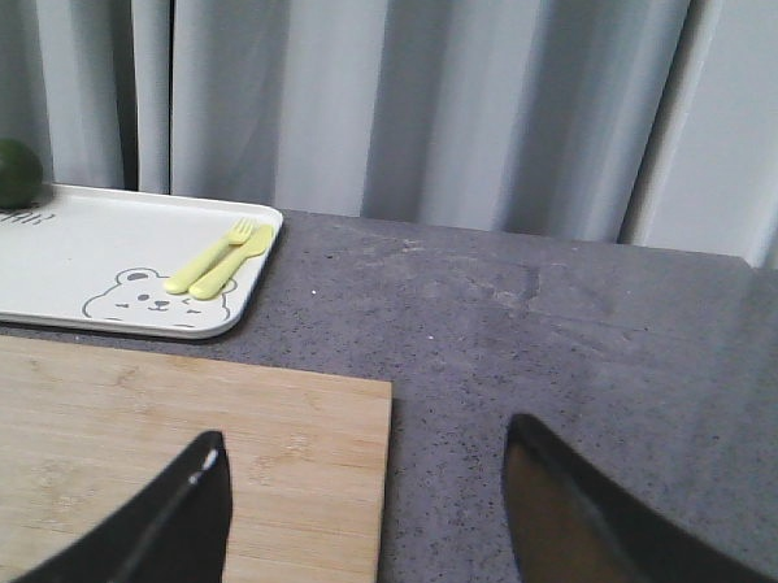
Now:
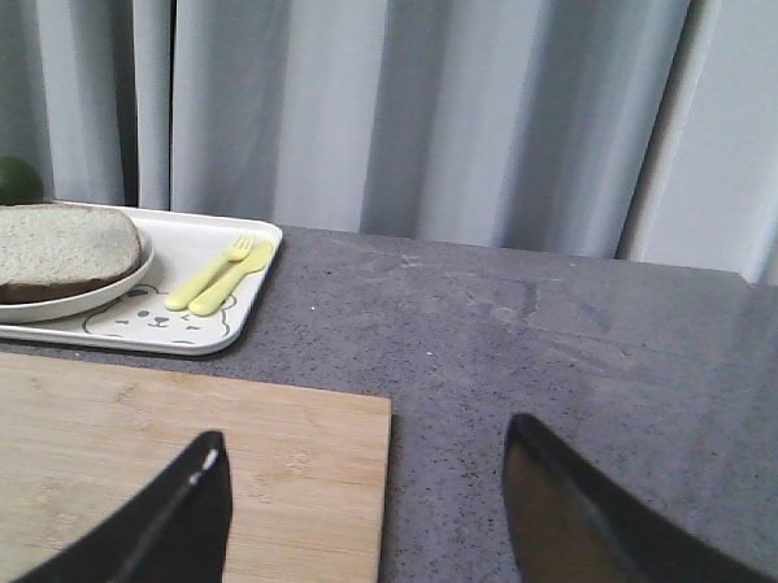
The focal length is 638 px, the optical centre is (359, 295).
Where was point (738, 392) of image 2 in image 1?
[740, 376]
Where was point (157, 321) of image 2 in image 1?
[158, 305]
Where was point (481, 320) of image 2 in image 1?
[482, 304]
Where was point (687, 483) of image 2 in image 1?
[688, 466]
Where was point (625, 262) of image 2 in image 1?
[627, 247]
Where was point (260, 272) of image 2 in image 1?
[260, 256]
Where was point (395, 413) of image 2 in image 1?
[396, 397]
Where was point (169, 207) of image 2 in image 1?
[169, 191]
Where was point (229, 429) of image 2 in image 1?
[229, 412]
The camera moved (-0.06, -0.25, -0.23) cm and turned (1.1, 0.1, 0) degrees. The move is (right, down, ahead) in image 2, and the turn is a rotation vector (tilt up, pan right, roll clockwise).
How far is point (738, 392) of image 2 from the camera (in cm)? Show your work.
Same point in image 1: (740, 376)
Lens distortion: small
Corrected for the turn = (740, 376) rotated by (-1.1, -0.1, 0) degrees = (739, 388)
Shift in y = 388 - 392 = -4 px, too small to triangulate
Depth ≈ 50.8 cm
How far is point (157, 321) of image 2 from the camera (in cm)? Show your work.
Same point in image 1: (158, 305)
Lens distortion: small
Corrected for the turn = (158, 305) rotated by (-1.1, -0.1, 0) degrees = (157, 317)
Shift in y = 317 - 321 = -4 px, too small to triangulate
Depth ≈ 52.4 cm
